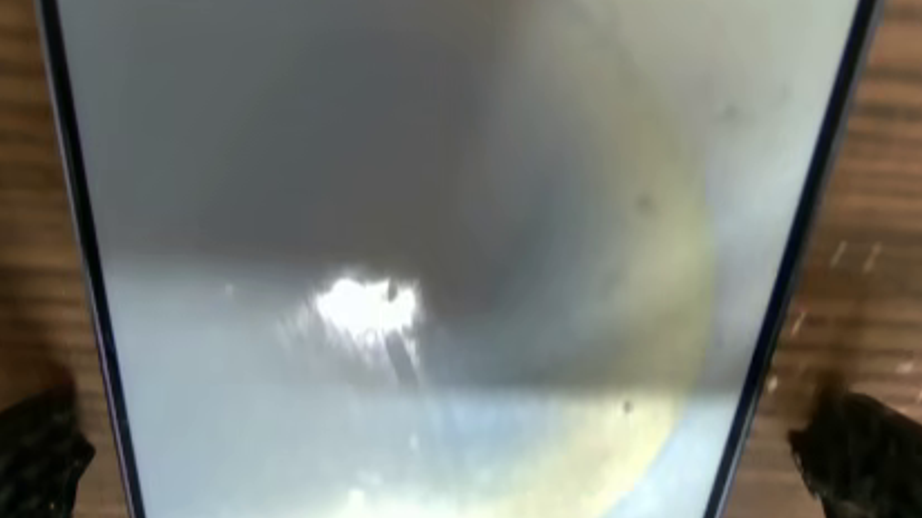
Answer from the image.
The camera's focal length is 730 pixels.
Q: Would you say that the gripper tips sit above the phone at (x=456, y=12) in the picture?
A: no
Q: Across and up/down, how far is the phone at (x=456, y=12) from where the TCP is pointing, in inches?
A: 0.2 inches to the right and 2.2 inches up
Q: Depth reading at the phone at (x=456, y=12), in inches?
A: 2.8 inches
